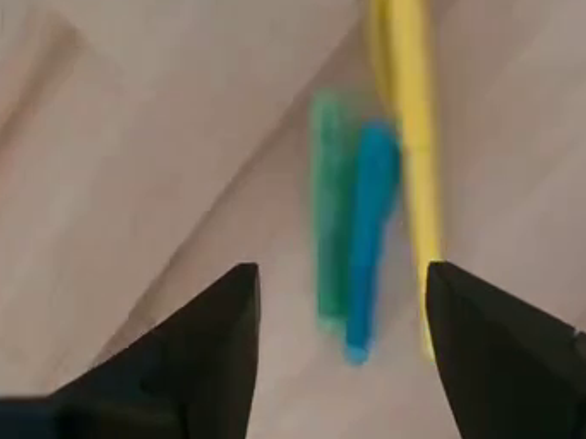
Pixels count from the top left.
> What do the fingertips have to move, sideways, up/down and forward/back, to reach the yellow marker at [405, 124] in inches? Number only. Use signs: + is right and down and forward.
(+1.0, -0.6, +3.2)
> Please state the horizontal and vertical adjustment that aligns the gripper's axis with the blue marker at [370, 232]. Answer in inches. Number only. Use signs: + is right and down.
(+0.6, +0.8)
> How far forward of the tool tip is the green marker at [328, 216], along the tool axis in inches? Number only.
3.3
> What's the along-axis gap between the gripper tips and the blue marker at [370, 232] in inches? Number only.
3.1
